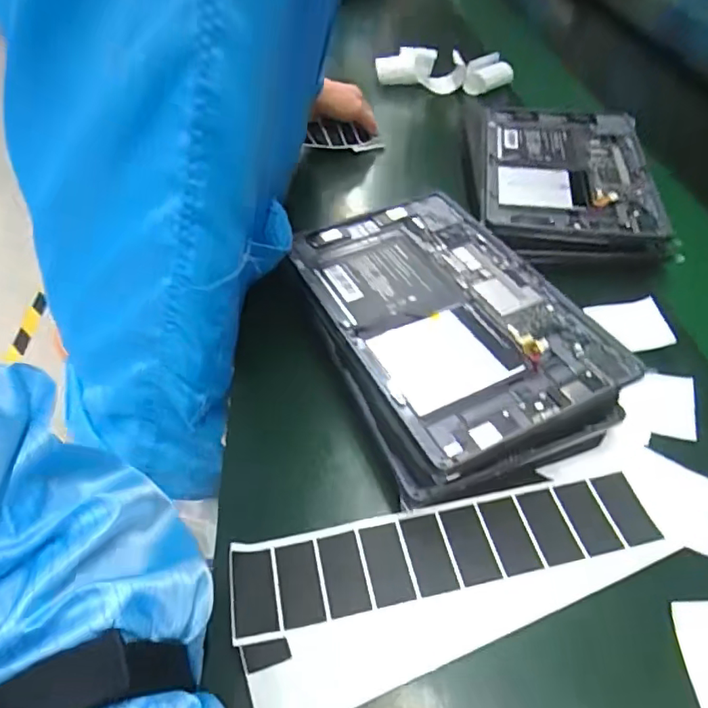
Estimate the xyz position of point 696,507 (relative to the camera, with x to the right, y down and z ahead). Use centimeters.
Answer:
(22.3, 10.0, 34.9)

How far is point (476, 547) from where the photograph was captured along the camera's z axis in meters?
0.335

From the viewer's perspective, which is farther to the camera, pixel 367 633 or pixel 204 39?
pixel 367 633

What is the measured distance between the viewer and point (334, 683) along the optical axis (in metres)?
0.284

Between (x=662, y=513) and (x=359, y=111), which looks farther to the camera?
(x=359, y=111)

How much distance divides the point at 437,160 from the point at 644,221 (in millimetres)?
435

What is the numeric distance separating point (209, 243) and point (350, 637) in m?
0.244

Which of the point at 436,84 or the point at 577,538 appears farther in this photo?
the point at 436,84

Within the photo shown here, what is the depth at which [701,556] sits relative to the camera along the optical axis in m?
0.328

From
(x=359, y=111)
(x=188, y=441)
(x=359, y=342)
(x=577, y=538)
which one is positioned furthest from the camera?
(x=359, y=111)

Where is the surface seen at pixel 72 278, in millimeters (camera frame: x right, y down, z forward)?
(-216, -58, 411)

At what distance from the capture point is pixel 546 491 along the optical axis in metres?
0.361

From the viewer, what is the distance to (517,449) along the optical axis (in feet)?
1.117

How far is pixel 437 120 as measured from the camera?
843 millimetres

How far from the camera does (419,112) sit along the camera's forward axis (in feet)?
2.770

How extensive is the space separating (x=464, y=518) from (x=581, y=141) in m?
0.465

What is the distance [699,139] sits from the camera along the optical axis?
1.157m

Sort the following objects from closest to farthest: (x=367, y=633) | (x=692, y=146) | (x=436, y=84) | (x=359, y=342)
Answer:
(x=367, y=633) → (x=359, y=342) → (x=436, y=84) → (x=692, y=146)

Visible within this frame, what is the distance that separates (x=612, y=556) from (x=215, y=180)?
12.76 inches

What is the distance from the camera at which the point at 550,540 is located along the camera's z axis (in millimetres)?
336

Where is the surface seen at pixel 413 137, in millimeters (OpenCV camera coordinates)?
(96, -348, 862)

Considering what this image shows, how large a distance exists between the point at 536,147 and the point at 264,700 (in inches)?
22.81

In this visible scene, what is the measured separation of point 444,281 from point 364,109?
37.2 centimetres
